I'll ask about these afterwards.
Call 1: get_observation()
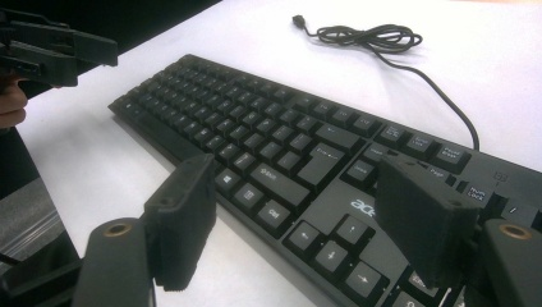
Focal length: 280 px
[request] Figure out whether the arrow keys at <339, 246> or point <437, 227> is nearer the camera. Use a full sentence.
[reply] When point <437, 227> and the arrow keys at <339, 246> are compared by distance to the camera, the closer is point <437, 227>.
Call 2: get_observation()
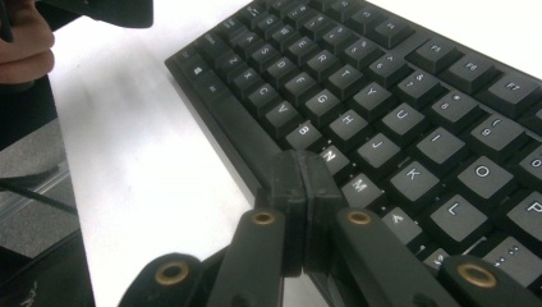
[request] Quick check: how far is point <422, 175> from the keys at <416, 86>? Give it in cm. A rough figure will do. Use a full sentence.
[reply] Between point <422, 175> and the keys at <416, 86>, the distance is 5 cm.
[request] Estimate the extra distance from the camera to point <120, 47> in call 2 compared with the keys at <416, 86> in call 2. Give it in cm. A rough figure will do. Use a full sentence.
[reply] The depth gap between the keys at <416, 86> in call 2 and the farther point <120, 47> in call 2 is 13 cm.
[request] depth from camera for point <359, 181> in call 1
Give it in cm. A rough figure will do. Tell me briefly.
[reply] Point <359, 181> in call 1 sits 18 cm from the camera.
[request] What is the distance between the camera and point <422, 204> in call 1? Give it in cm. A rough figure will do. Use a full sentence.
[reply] Along the camera's viewing axis, point <422, 204> in call 1 is 7 cm out.
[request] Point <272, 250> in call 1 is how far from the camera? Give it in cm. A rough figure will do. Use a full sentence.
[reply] By my estimate, point <272, 250> in call 1 is 18 cm from the camera.
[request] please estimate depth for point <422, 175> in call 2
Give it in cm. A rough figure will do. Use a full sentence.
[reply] Point <422, 175> in call 2 lies at roughly 11 cm from the camera.
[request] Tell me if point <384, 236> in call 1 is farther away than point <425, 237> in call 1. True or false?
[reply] True
